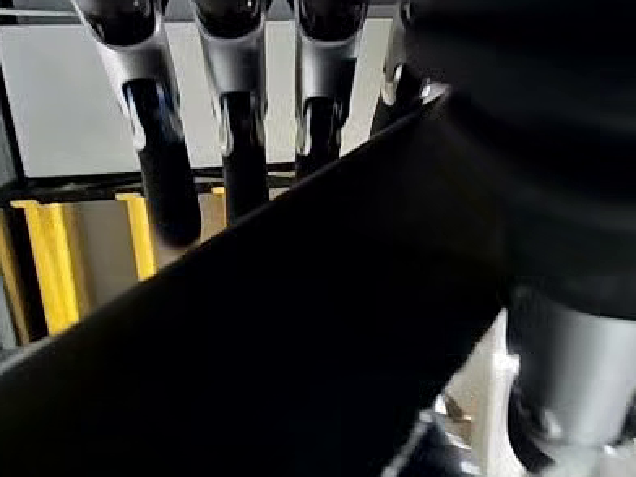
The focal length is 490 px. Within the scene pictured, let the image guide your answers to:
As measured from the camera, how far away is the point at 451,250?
0.078 meters

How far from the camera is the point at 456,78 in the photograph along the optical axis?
62 millimetres

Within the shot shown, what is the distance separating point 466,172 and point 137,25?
88 mm

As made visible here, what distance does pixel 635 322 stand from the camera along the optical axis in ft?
0.217

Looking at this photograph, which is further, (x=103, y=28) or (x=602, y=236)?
(x=103, y=28)

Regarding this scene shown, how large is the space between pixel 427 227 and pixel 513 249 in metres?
0.015

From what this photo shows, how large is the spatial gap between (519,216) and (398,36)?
92mm

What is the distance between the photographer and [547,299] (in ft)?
0.231

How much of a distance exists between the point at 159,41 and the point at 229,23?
1.9 centimetres

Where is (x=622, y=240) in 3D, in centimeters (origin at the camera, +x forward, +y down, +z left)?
(5.9, 0.0, -3.6)

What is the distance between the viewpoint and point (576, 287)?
0.217ft

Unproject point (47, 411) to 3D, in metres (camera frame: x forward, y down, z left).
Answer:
(0.079, 0.029, 0.046)

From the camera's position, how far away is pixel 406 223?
0.081 m

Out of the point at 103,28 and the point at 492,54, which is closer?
the point at 492,54

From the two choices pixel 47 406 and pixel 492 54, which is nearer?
pixel 492 54

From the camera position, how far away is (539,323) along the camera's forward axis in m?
0.075

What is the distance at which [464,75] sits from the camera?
6.1 centimetres

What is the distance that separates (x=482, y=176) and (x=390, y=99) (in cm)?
10.0

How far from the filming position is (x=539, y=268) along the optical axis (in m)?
0.068

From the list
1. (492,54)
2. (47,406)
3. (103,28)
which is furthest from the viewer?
(103,28)

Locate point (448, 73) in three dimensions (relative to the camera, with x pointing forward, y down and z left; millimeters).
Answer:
(63, -21, -16)

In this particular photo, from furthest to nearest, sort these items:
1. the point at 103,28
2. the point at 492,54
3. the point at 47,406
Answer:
1. the point at 103,28
2. the point at 47,406
3. the point at 492,54
